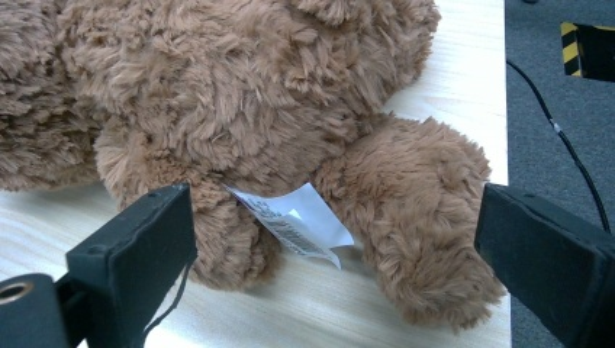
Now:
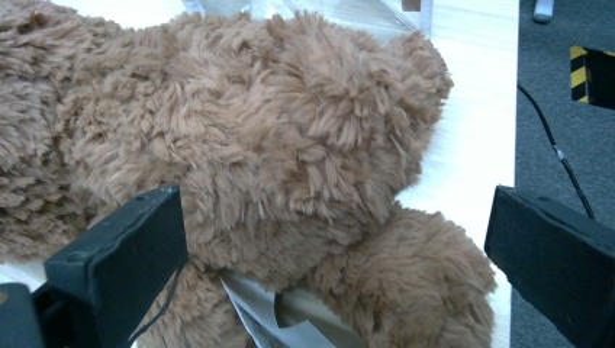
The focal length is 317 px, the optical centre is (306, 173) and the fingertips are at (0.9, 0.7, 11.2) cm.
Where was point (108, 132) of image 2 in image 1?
[108, 37]
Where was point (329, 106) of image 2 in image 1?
out of view
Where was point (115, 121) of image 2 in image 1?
[114, 24]
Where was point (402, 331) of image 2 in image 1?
[402, 211]
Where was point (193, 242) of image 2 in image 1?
[195, 141]
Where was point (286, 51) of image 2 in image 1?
out of view
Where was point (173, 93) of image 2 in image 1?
out of view
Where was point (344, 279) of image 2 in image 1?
[343, 178]
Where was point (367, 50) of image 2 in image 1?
out of view
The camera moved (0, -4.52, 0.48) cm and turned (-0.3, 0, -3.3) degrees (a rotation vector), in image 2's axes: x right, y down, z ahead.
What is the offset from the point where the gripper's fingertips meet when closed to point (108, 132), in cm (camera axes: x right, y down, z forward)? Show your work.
Match in image 1: (108, 37)
Lens distortion: small
Corrected for the turn = (108, 37) rotated by (0.3, 0, 3.3) degrees = (116, 24)
Parallax in y = 24 - 132 = -108 px
Pixels from centre = 24 - 173 = -149 px
Depth = (focal length · move down - pixels from centre · move ahead) / parallax = (317 · (-4.52) - (-149) · 0.48) / (-108) = (-1432.84 - (-71.52)) / (-108) = -1361.32 / (-108) = 12.6 cm
Right of the camera = (x - centre x) · depth / focal length = (108 - 306) · 12.6 / 317 = -7.9 cm
Down from the camera = (y - centre y) · depth / focal length = (132 - 173) · 12.6 / 317 = -1.6 cm
Offset = (right, down, depth) - fingertips = (-7.9, -1.6, 12.6) - (0.9, 0.7, 11.2) = (-8.8, -2.3, 1.4) cm
Would closing now pinch that exact spot? no
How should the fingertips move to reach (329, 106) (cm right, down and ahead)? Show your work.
Match in image 1: out of view, so can't triangulate
Depth ≈ 10.7 cm
Right of the camera = (x - centre x) · depth / focal length = (329 - 306) · 10.7 / 317 = 0.8 cm
Down from the camera = (y - centre y) · depth / focal length = (106 - 173) · 10.7 / 317 = -2.3 cm
Offset = (right, down, depth) - fingertips = (0.8, -2.3, 10.7) - (0.9, 0.7, 11.2) = (-0.1, -3.0, -0.5) cm
Would closing now pinch that exact spot? no
